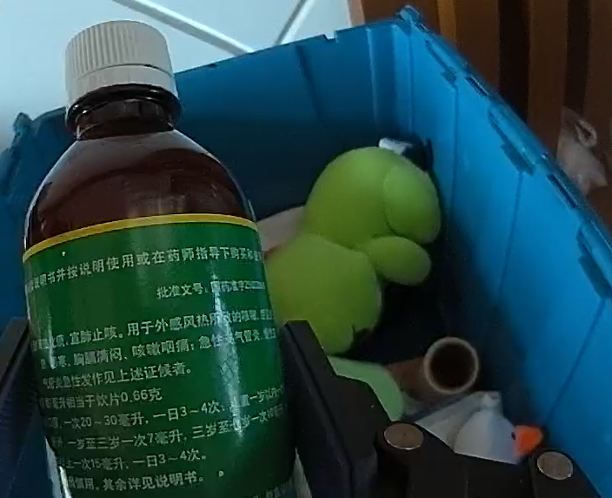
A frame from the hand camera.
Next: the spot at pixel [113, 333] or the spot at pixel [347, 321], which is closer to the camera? the spot at pixel [113, 333]
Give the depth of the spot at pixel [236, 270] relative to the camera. ~97 mm
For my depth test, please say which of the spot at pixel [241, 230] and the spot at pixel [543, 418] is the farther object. the spot at pixel [543, 418]
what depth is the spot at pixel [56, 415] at ~87 mm
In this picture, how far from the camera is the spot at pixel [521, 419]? ~351 mm
